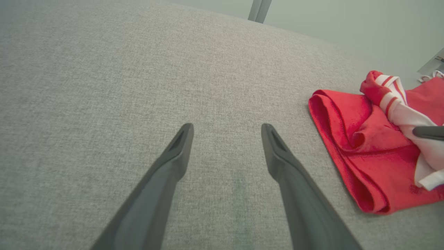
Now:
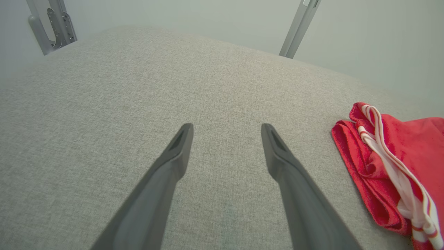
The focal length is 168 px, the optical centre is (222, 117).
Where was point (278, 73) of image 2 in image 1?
[244, 38]
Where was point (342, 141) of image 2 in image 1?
[320, 115]
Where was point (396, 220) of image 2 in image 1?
[384, 205]
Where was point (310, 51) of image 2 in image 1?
[281, 16]
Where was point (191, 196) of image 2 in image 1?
hidden
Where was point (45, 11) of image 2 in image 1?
out of view
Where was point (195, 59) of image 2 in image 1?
[135, 25]
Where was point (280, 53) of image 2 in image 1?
[249, 17]
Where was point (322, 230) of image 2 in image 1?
on the gripper
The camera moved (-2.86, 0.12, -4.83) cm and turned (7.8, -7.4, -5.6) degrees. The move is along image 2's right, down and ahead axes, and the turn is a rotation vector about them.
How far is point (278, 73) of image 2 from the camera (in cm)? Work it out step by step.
Match in image 1: (244, 38)
Lens distortion: small
Without the rotation = (244, 38) rotated by (-7.8, 7.4, 5.6) degrees = (271, 66)
Disparity in x = 271 - 278 = -7 px, too small to triangulate
Depth by eye: about 33.4 cm
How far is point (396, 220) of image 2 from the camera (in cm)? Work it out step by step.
Match in image 1: (384, 205)
Lens distortion: too large to triangulate
Depth by eye: about 14.6 cm
